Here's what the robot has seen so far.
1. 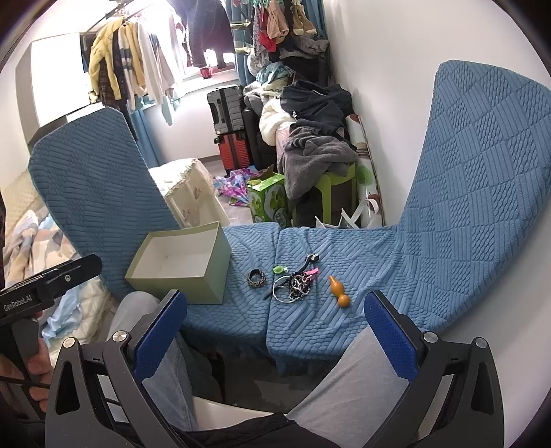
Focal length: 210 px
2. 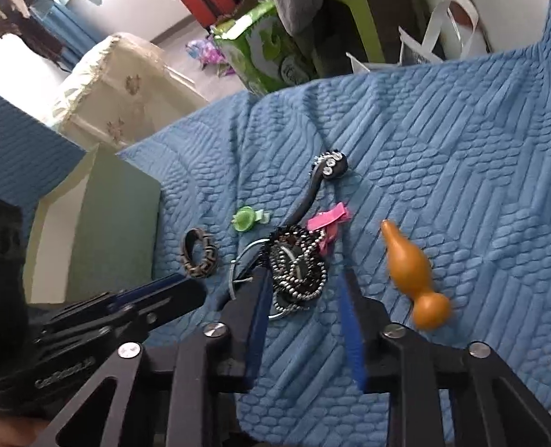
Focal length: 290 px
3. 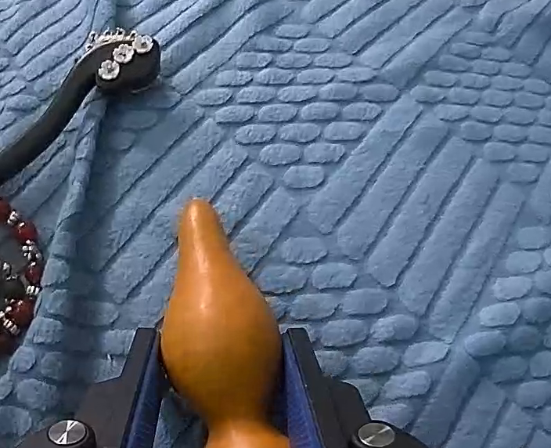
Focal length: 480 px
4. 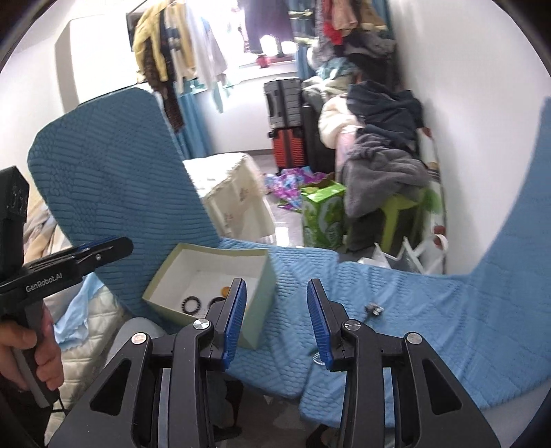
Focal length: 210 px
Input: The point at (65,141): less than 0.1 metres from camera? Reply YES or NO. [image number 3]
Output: NO.
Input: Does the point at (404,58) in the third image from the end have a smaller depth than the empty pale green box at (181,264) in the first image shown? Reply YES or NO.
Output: YES.
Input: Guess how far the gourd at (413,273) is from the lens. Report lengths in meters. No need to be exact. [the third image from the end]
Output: 0.17 metres.
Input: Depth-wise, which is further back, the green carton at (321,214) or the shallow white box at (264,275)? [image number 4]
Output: The green carton.
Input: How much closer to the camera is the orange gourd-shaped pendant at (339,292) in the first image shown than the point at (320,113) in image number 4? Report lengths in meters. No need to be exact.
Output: 0.84 metres.
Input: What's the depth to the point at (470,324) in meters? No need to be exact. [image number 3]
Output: 0.13 metres.
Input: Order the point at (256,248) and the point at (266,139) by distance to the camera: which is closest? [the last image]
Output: The point at (256,248).
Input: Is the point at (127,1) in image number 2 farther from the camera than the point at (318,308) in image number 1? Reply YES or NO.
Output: YES.
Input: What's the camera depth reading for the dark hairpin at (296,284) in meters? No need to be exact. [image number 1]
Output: 0.46 metres.
